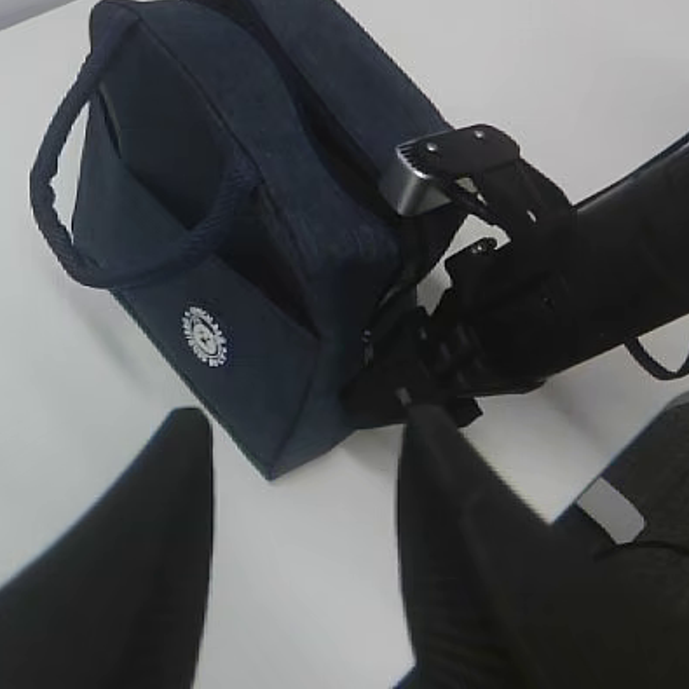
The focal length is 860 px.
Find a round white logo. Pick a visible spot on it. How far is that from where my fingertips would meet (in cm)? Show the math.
Where the fingertips would meet: pixel (305, 467), depth ≈ 12.0 cm
Round white logo: pixel (206, 339), depth ≈ 43.7 cm
Ahead = object depth - fingertip depth = 43.7 - 12.0 = 31.7 cm
Right of the fingertips ≈ -4.5 cm
Down from the fingertips ≈ 1.8 cm
Straight-line distance = sqrt(ahead^2 + right^2 + down^2) = sqrt(31.7^2 + (-4.5)^2 + 1.8^2) = 32.1 cm
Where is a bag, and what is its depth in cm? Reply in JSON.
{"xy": [248, 114], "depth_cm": 36.2}
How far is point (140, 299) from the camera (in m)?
0.475
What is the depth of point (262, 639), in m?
0.421
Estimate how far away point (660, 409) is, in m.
0.516
